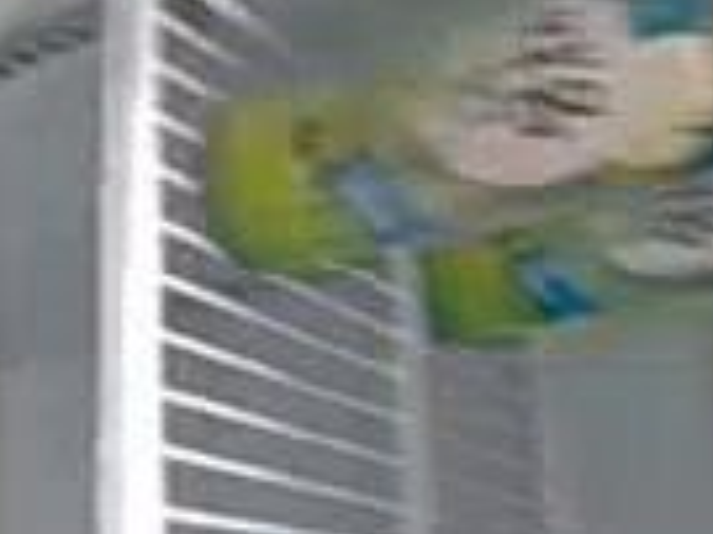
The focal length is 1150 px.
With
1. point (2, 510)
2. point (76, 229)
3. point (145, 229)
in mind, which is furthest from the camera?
point (2, 510)

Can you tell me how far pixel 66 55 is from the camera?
0.420m

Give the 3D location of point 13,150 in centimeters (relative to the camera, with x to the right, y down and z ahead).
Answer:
(-15.1, -5.1, 49.3)

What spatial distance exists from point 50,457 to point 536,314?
440mm

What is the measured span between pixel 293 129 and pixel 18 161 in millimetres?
210

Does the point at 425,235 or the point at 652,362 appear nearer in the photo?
the point at 425,235

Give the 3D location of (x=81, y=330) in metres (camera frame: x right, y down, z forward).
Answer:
(-0.183, 0.042, 0.748)

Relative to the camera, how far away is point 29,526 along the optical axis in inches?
30.42

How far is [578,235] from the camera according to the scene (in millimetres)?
442

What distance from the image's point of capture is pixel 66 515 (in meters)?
0.758

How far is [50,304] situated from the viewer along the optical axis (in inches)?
27.19

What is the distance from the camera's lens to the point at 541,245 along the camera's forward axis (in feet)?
1.468

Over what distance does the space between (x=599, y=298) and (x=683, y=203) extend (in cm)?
4.6

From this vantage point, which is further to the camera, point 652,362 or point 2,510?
point 2,510

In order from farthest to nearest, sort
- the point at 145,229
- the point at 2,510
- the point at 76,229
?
the point at 2,510, the point at 76,229, the point at 145,229

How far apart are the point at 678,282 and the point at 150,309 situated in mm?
206

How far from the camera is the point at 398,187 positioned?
0.328m

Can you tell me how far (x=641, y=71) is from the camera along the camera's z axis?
293 mm

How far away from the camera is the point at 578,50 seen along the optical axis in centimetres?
30.0

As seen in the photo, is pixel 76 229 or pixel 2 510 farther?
pixel 2 510

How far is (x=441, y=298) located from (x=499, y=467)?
0.135 m

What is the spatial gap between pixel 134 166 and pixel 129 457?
8.4 cm

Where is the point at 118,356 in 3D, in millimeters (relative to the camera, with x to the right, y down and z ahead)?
(-66, 25, 310)
